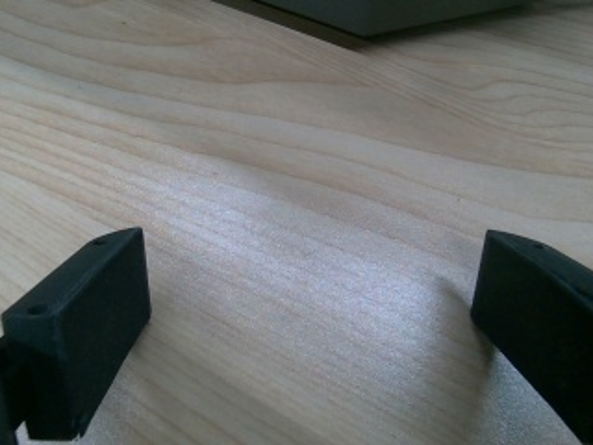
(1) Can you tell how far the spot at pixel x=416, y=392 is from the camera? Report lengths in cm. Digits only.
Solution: 9.1
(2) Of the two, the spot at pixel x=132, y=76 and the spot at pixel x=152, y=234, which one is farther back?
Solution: spot at pixel x=132, y=76
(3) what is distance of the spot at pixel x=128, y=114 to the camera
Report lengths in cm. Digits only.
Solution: 13.1
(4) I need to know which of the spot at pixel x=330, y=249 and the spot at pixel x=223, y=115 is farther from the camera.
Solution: spot at pixel x=223, y=115
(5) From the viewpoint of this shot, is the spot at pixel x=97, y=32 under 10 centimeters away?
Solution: No
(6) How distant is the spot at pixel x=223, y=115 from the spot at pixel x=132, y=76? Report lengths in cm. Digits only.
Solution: 4.0
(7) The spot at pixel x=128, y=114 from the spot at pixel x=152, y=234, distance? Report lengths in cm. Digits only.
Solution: 4.9
